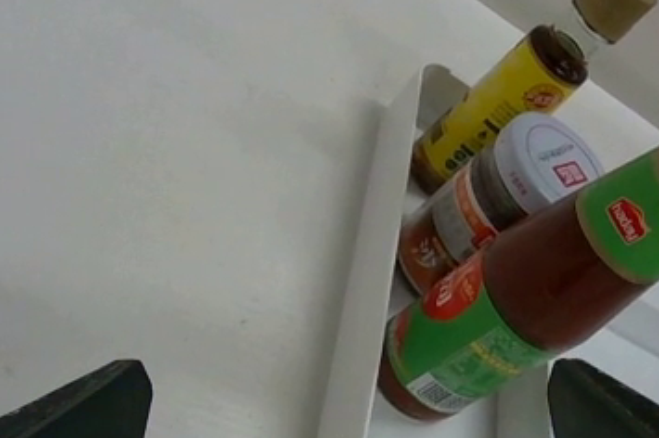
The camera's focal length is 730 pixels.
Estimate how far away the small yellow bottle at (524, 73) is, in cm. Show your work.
Physical size ~ 3.6 cm
Opposite edges: (506, 54), (556, 106)
Size in pixels = sqrt((556 - 506)**2 + (106 - 54)**2) = 72 px
Depth = focal length * physical size / size in pixels = 730 * 3.6 / 72 = 36.5 cm
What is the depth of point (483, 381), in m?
0.30
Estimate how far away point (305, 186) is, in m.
0.37
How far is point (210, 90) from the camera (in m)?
0.36
